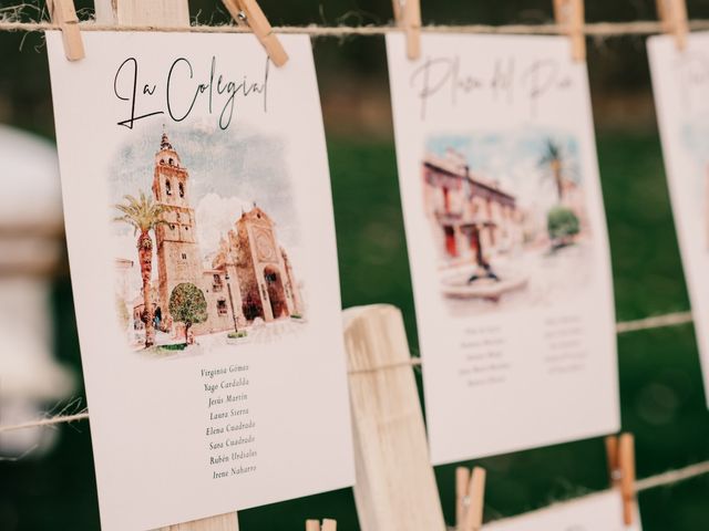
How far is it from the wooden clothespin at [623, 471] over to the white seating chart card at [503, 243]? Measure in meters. 0.147
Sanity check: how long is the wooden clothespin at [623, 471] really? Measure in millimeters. 48
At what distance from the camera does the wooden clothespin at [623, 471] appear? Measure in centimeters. 72.9
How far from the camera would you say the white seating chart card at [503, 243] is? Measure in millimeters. 688
